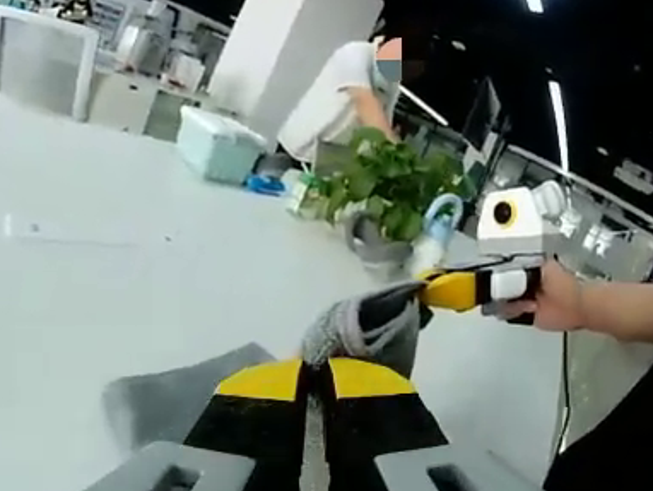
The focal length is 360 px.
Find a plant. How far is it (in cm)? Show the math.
Position in the image: (387, 178)
Edge pixels: (378, 227), (406, 146)
Apparent span = sqrt((406 - 378)**2 + (227 - 146)**2) = 86 px
True span ~ 19.7 cm
Distance = focal length * true span / apparent span = 360 * 19.7 / 86 = 82.5 cm
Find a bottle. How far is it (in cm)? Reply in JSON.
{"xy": [440, 223], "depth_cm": 80.7}
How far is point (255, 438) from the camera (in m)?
0.063
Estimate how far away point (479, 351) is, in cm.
55.2
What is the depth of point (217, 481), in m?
0.046
